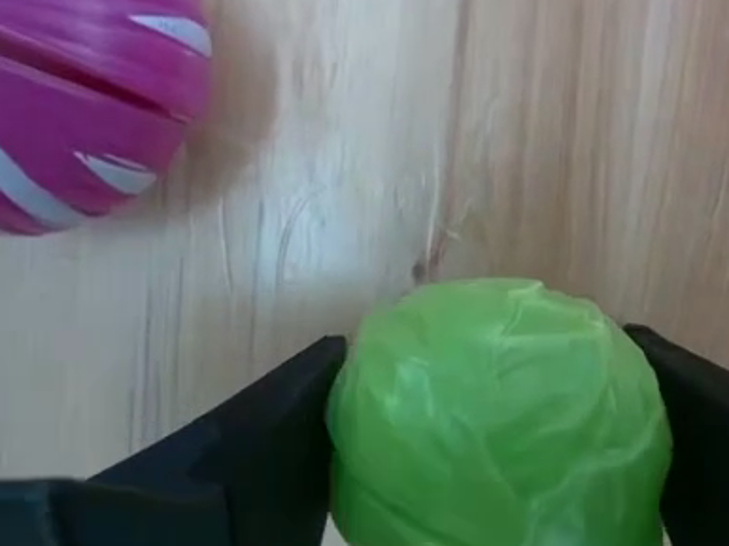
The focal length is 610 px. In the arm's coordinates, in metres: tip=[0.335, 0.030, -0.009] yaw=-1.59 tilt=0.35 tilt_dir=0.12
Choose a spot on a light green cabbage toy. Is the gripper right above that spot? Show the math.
Light green cabbage toy: at (497, 427)
Going straight down, the gripper lands at: (480, 360)
Offset right in the image ≈ 0.001 m
Offset up in the image ≈ 0.000 m
Image right, in the arm's axes = (cos(yaw), sin(yaw)) = (cos(-1.59), sin(-1.59)) = (-0.019, -1.000)
Image up, in the arm's axes = (-sin(yaw), cos(yaw)) = (1.000, -0.019)
Move = offset right × image right + offset up × image up = 0.001 × (-0.019, -1.000) + 0.000 × (1.000, -0.019) = (0.000, -0.001) m
Target = tip + move = (0.335, 0.030) + (0.000, -0.001) = (0.335, 0.029) m
Length of the move = √(0.000² + (-0.001)²) = 0.001 m
Lined up (within 0.02 m)? 0.001 < 0.02, so yes
